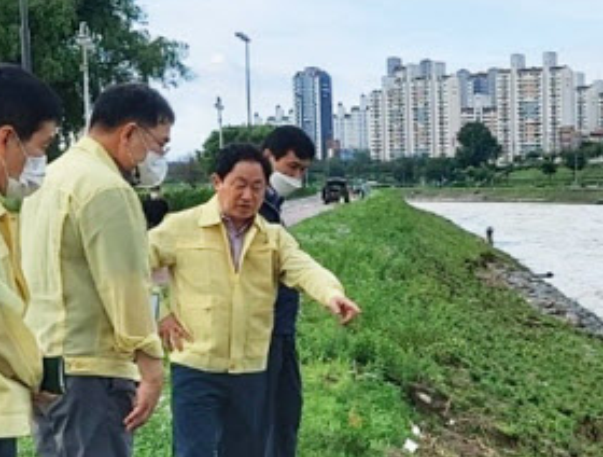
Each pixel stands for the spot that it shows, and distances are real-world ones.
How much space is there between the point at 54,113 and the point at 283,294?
222 centimetres

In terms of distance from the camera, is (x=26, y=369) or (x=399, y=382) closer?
(x=26, y=369)

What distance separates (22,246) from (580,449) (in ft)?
24.5

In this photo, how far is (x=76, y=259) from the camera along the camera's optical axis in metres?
3.65

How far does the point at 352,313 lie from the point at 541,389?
8408 millimetres

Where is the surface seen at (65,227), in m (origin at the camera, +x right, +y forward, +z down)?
(-0.79, 3.62, 0.00)

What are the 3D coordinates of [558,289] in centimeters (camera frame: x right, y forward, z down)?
(757, 2938, 181)

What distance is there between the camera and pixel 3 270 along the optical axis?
304cm

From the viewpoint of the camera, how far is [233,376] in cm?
456

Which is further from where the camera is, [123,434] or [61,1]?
[61,1]

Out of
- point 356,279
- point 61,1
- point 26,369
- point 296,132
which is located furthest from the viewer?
point 61,1

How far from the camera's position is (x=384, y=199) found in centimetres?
5047

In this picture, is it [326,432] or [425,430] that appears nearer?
[326,432]

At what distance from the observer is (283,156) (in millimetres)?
5425

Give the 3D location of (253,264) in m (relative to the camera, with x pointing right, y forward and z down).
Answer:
(-0.21, 4.64, 0.16)

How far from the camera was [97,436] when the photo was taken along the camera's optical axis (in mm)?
3635

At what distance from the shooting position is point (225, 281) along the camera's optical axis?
457 centimetres

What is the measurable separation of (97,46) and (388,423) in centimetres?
3163

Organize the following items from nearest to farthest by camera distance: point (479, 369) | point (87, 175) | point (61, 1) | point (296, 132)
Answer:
point (87, 175)
point (296, 132)
point (479, 369)
point (61, 1)

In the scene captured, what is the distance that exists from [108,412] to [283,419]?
1.63 m

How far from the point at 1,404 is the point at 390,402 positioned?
18.7 feet

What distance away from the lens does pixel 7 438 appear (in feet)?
9.67

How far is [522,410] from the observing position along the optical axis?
10.7 meters
